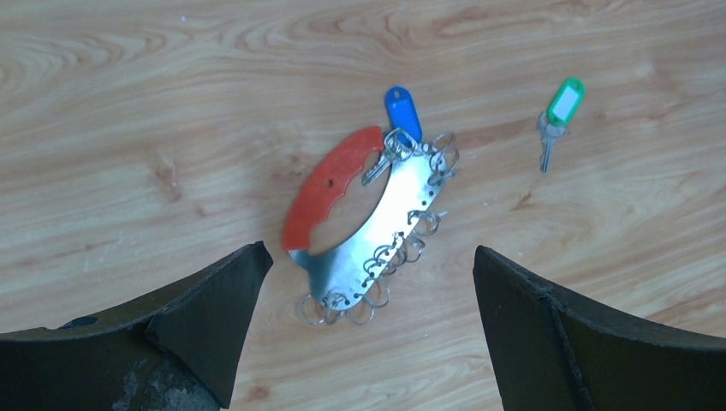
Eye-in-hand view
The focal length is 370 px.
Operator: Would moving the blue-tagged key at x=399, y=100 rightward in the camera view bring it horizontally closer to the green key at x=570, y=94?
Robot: yes
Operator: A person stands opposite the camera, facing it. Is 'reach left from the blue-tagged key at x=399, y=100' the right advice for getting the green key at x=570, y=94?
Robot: yes
